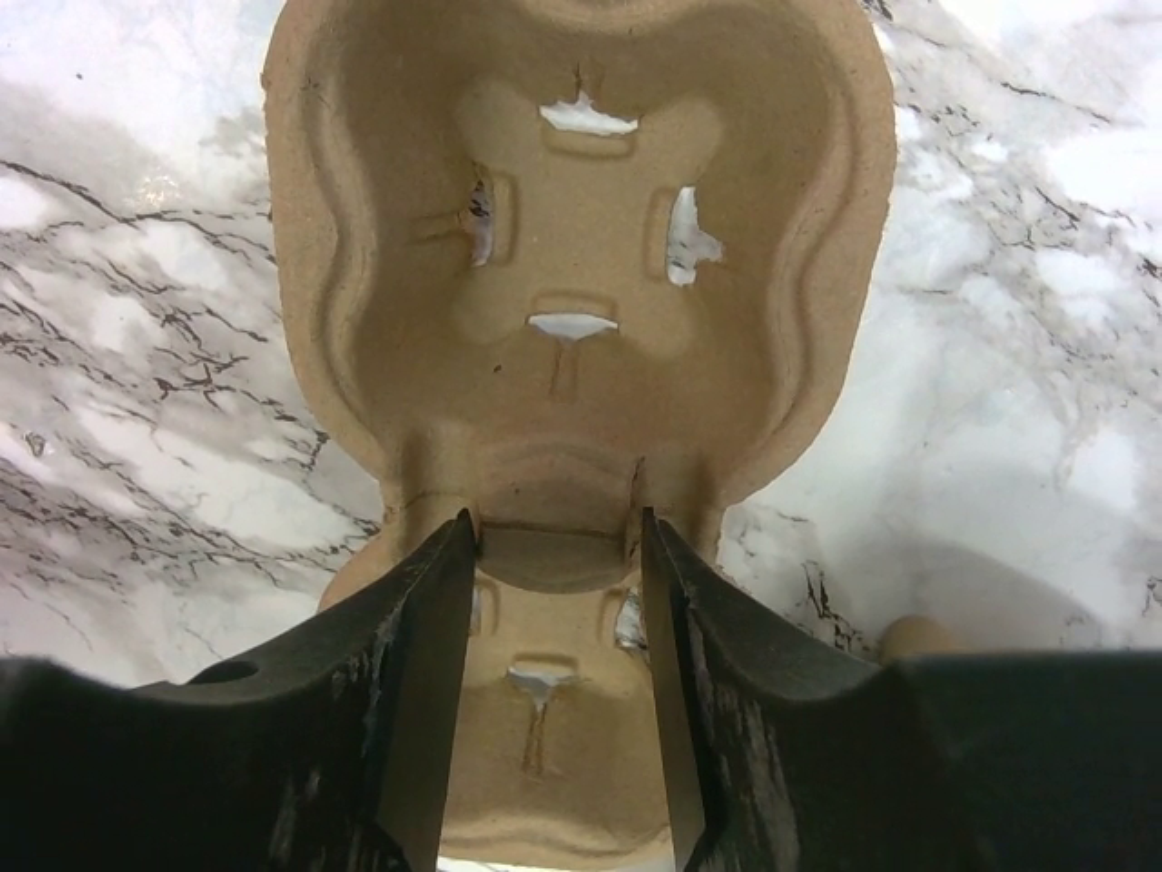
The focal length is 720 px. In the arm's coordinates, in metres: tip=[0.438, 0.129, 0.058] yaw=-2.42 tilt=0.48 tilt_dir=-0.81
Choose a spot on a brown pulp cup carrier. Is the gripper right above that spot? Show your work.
Brown pulp cup carrier: pixel (413, 113)
Going straight down, the gripper lands at: (556, 534)
Error right in the picture ≈ -0.025 m
Error up in the picture ≈ 0.081 m
Picture right, in the arm's axes = (cos(yaw), sin(yaw)) = (cos(-2.42), sin(-2.42)) = (-0.751, -0.661)
Picture up, in the arm's axes = (-sin(yaw), cos(yaw)) = (0.661, -0.751)
Move = error right * picture right + error up * picture up = -0.025 * (-0.751, -0.661) + 0.081 * (0.661, -0.751) = (0.072, -0.044) m
Goal = tip + move = (0.438, 0.129) + (0.072, -0.044) = (0.510, 0.085) m
Length of the move = sqrt(0.072^2 + (-0.044)^2) = 0.084 m
Lined up (within 0.02 m)? 0.084 >= 0.02, so no
